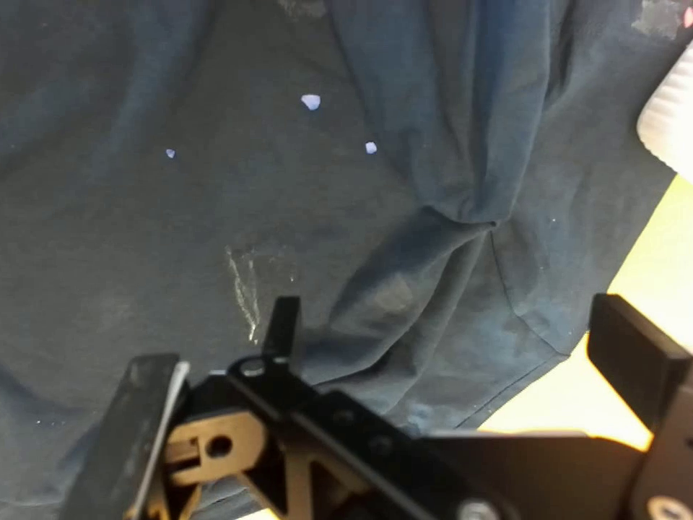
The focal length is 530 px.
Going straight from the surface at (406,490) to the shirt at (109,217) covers 0.217 m.
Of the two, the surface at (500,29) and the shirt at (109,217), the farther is the shirt at (109,217).
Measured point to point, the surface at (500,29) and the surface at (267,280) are 0.160 m apart.
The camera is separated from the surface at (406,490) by 0.075 m.
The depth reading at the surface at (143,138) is 0.235 m.
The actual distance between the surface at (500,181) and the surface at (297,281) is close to 0.115 m.
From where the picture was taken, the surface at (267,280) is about 0.277 m away.
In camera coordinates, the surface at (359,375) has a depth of 0.310 m.
